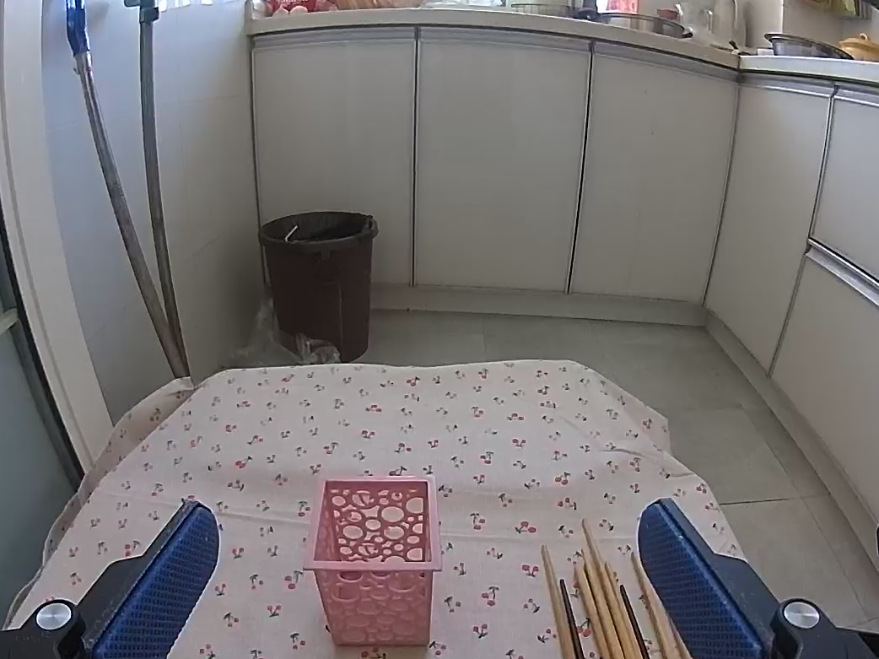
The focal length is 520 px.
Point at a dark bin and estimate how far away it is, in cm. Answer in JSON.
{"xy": [320, 281], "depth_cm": 103.2}
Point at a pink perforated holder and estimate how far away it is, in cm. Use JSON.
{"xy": [380, 572], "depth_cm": 27.4}
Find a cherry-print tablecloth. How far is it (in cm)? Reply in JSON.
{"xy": [396, 429], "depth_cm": 52.9}
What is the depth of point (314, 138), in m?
1.14
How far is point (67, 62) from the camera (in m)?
0.45
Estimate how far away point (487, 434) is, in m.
0.52
